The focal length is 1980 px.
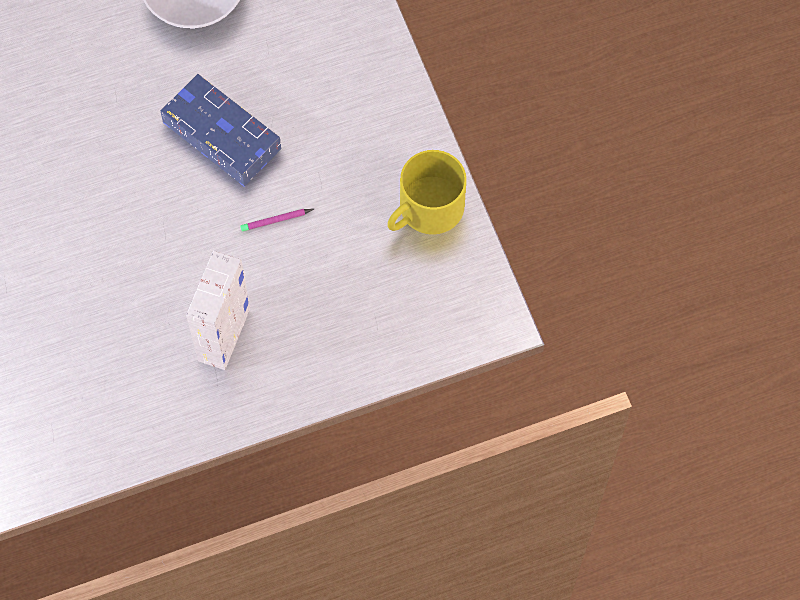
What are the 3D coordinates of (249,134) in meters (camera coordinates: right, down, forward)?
(-0.210, -0.231, 2.764)

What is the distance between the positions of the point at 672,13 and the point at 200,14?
1.23 m

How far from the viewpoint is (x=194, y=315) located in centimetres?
251.9

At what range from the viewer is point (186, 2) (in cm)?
288.6

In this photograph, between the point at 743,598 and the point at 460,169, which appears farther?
the point at 743,598

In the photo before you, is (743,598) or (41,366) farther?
(743,598)

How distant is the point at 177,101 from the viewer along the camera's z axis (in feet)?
9.13

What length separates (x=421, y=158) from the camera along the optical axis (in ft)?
8.92

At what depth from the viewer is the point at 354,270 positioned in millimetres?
2725

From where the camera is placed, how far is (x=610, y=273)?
3.58 m

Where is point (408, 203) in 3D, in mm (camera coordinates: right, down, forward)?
(12, -131, 2687)

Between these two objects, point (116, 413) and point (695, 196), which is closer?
point (116, 413)

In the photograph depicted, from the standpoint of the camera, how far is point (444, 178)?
2.77 meters

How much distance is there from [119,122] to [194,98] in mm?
117

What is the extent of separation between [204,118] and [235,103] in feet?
0.16

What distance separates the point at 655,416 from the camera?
347.0 cm

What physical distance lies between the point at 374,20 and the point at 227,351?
56.4cm
